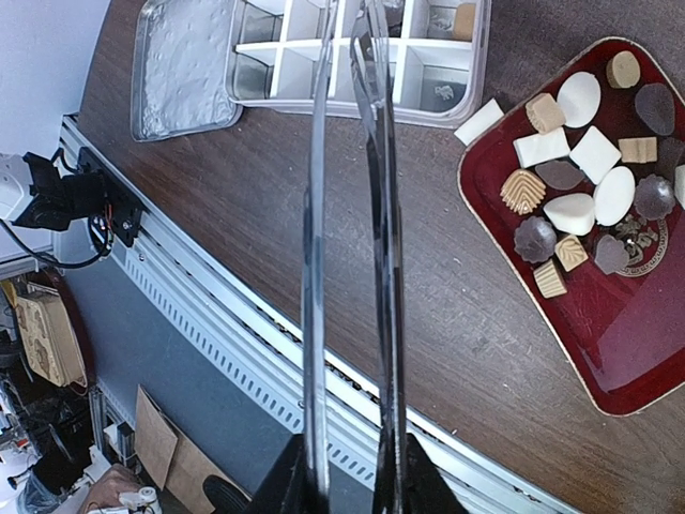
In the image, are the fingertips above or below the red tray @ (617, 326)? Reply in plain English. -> In the image, the fingertips are below the red tray @ (617, 326).
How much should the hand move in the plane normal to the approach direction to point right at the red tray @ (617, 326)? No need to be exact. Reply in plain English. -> The alignment correction needed for the red tray @ (617, 326) in the gripper's own frame is 20 cm to the right and 5 cm down.
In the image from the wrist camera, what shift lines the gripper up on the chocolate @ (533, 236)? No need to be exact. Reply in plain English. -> The sideways and vertical offset from the gripper's axis to the chocolate @ (533, 236) is 12 cm to the right and 1 cm up.
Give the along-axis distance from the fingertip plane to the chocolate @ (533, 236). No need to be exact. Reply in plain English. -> The fingertips would draw even with the chocolate @ (533, 236) after a forward move of 14 cm.
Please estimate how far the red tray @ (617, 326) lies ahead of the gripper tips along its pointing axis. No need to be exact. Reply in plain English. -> The approach-axis offset between the TCP and the red tray @ (617, 326) is 11 cm.
